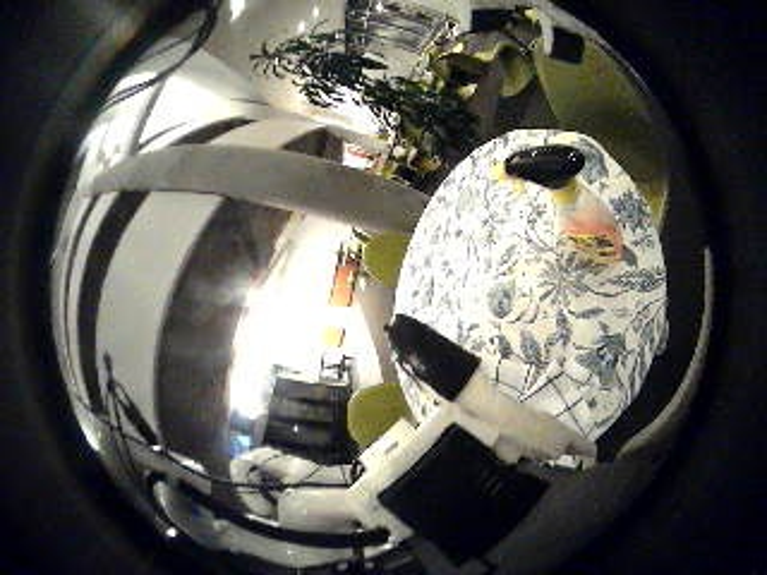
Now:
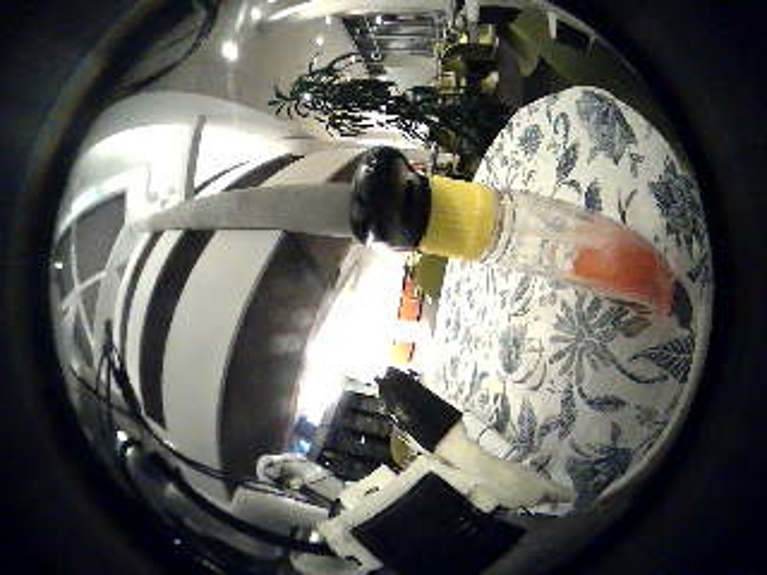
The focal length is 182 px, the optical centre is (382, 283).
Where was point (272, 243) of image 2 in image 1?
[209, 209]
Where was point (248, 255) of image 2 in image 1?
[182, 221]
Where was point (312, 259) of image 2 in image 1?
[248, 232]
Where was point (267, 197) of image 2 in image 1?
[213, 156]
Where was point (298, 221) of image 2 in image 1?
[242, 186]
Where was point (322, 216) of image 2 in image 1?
[270, 184]
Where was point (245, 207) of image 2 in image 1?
[187, 165]
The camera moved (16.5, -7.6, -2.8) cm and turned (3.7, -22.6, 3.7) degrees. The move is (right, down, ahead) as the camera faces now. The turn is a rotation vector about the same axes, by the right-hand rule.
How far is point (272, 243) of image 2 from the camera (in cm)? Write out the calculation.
In image 1: (209, 209)
Lens distortion: too large to triangulate
Estimated depth ~ 194.6 cm
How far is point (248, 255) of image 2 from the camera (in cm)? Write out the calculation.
In image 1: (182, 221)
Lens distortion: too large to triangulate
Estimated depth ~ 186.1 cm
